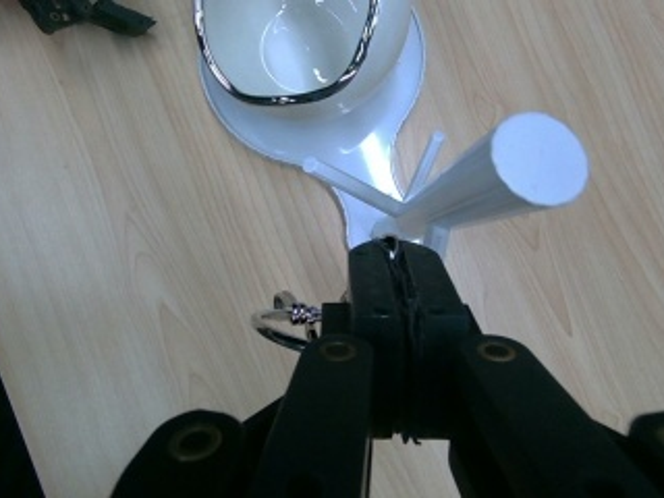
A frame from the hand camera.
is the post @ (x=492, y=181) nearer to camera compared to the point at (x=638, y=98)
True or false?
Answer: true
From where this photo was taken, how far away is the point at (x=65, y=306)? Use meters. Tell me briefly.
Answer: Measured from the camera, the point at (x=65, y=306) is 0.34 m away.
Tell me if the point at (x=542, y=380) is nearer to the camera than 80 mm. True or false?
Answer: true
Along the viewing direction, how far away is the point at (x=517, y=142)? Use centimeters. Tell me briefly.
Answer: From the viewpoint of this photo, the point at (x=517, y=142) is 9 cm away.
